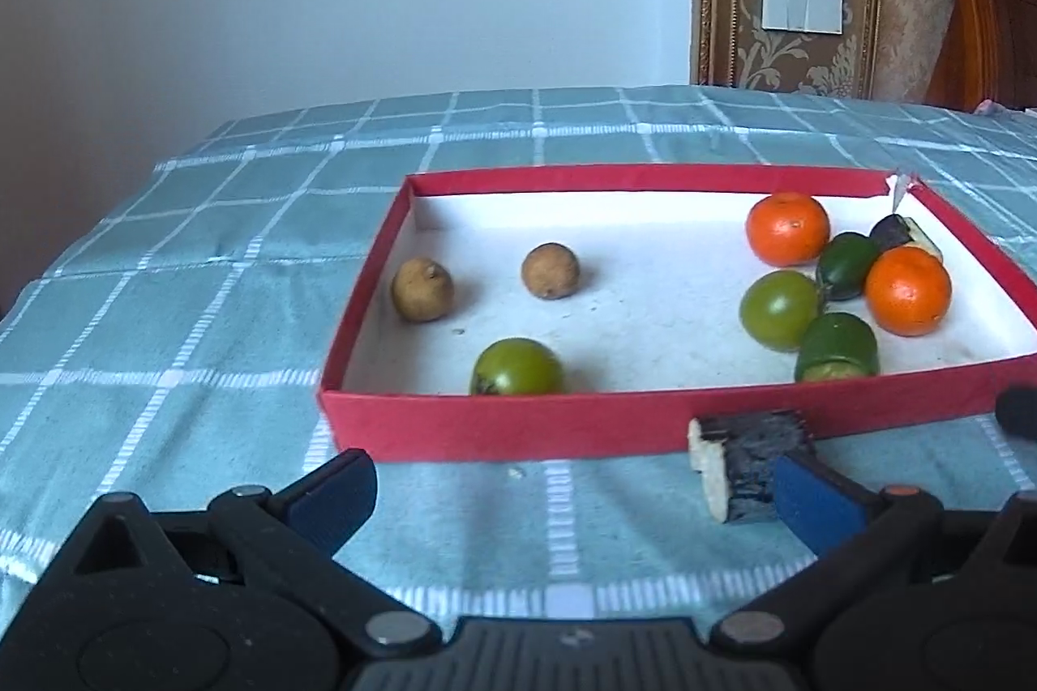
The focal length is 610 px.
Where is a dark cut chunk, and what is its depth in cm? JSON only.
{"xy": [744, 455], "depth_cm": 16.6}
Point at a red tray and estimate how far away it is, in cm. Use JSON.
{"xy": [675, 423], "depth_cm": 19.0}
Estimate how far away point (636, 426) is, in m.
0.191
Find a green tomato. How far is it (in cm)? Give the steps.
Pixel: (515, 368)
Opposite edges: (473, 366), (562, 366)
Span in pixels = 562 - 473 = 89 px
Real span ≈ 2.9 cm
Depth = focal length × real span / span in pixels = 610 × 2.9 / 89 = 19.9 cm
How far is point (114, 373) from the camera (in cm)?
23.5
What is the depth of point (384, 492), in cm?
19.2
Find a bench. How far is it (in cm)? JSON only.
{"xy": [189, 249], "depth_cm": 34.0}
